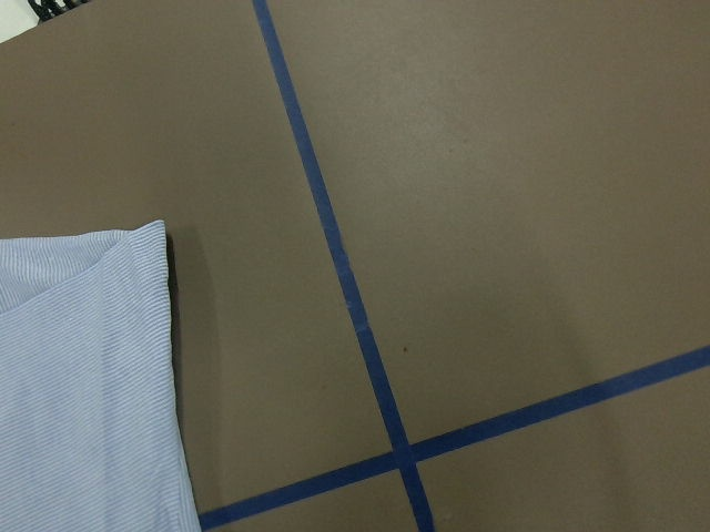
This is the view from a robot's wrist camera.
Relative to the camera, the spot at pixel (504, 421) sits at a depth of 28.9 cm.
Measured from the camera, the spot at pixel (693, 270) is 28.9 cm away.
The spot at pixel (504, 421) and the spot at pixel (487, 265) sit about 9.1 cm from each other.
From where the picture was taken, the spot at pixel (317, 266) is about 33.0 cm away.
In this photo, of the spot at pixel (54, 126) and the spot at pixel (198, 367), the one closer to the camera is the spot at pixel (198, 367).
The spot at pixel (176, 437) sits 31.2 cm from the camera.
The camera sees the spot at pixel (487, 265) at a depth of 31.0 cm.
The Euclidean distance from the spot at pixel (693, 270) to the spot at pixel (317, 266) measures 21.9 cm.
